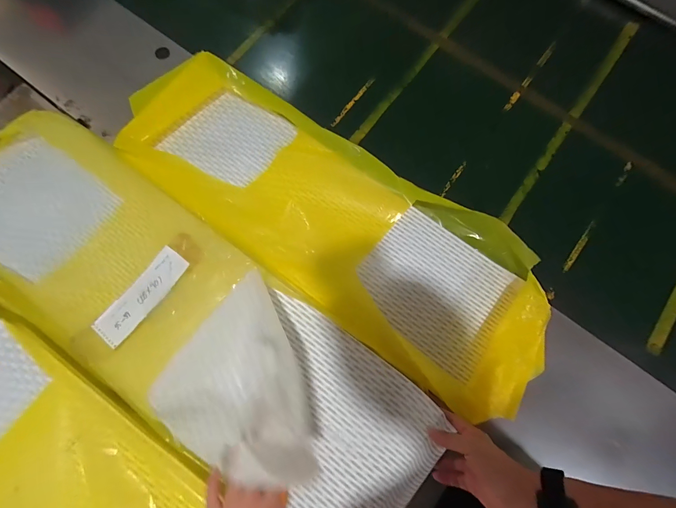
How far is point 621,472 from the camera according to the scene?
532 mm

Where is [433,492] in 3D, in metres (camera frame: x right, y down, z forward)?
(0.160, 0.400, 0.523)

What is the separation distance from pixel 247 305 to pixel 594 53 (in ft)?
3.409

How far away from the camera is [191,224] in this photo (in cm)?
56.0

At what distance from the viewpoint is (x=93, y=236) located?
0.570 m

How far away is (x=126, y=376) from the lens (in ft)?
1.609

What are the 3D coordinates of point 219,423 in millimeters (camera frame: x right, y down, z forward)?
(-184, 263, 483)

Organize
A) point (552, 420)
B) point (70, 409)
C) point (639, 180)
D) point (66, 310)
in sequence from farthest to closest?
point (639, 180), point (552, 420), point (66, 310), point (70, 409)

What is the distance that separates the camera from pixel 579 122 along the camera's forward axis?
70.4cm

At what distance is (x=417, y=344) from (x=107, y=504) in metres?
0.510

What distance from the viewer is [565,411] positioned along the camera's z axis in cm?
57.6

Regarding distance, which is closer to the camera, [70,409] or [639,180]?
[70,409]

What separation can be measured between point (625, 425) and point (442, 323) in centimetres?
35.3

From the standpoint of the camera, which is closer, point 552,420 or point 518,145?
point 552,420

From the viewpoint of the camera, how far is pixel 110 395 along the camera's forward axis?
481mm

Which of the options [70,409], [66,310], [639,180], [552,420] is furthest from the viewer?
[639,180]

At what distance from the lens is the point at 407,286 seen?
1.847 feet

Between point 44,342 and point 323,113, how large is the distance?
0.829m

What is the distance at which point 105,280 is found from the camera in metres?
0.548

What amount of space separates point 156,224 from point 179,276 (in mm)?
113

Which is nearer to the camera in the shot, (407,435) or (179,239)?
(407,435)

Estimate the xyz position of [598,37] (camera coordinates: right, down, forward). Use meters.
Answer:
(0.673, -0.560, 0.807)

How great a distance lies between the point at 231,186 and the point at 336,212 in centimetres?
20.7
